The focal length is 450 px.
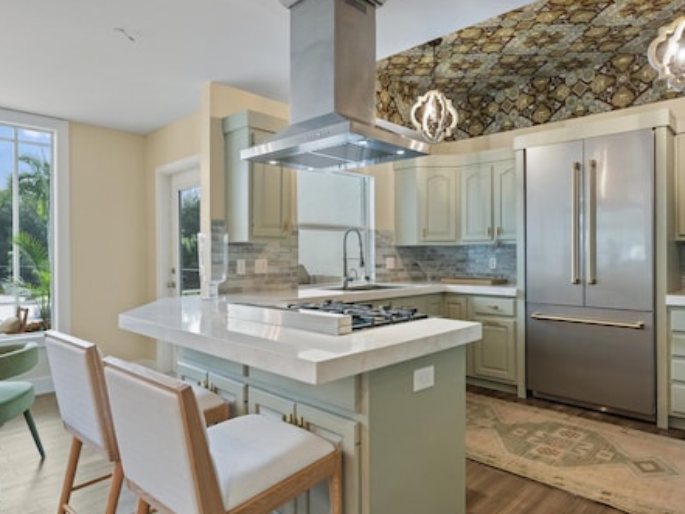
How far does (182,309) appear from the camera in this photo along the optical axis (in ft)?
8.15

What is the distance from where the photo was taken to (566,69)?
4.12 m

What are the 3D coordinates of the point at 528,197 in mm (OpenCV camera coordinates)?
(1574, -499, 3770)

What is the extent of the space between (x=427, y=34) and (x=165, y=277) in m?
3.53

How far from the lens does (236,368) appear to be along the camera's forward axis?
2040 mm

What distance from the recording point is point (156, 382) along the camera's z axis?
3.96 ft

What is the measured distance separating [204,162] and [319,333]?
2.36m

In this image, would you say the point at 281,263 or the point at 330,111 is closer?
the point at 330,111

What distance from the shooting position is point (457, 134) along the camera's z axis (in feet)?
16.4

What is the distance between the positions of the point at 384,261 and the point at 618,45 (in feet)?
9.23

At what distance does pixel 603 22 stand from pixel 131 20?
325 centimetres

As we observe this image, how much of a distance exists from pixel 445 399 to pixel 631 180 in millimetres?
2509

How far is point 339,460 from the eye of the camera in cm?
153

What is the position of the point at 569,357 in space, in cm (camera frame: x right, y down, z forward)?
(178, 79, 351)

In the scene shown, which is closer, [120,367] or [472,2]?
[120,367]

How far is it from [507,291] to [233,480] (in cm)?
312

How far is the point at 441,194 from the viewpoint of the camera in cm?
458

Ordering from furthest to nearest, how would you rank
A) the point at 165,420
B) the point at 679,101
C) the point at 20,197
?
the point at 20,197
the point at 679,101
the point at 165,420

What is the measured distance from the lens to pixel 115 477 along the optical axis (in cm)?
172

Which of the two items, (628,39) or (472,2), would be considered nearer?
(472,2)

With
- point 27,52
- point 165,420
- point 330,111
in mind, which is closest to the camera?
point 165,420

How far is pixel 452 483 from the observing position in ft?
5.96

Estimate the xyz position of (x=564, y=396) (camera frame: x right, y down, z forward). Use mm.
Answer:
(1755, 1101, 3555)
